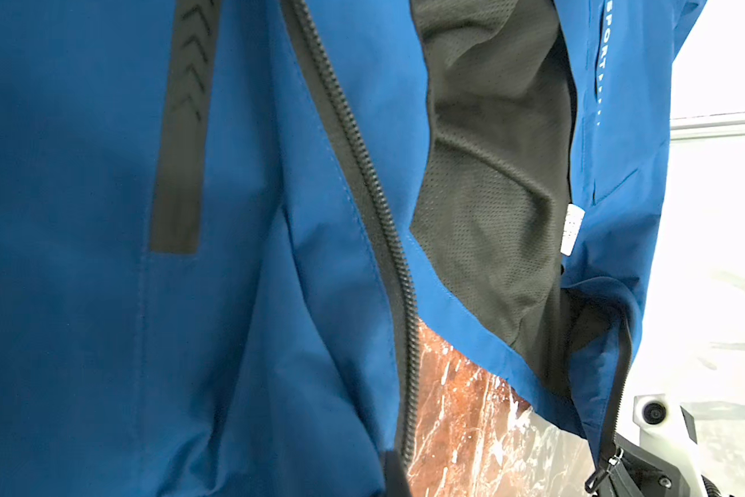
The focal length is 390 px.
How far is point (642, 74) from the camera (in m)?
0.310
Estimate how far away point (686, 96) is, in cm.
68.2
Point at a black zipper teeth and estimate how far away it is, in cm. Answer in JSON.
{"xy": [410, 384], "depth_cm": 10.9}
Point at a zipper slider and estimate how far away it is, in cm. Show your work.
Location: (601, 472)
Edge pixels: (586, 492), (621, 449)
Apparent span = √((621 - 586)² + (492 - 449)²) = 55 px
Physical span ≈ 4.5 cm
Distance = focal length · physical span / apparent span = 390 · 4.5 / 55 = 31.9 cm
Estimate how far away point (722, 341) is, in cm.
61.9
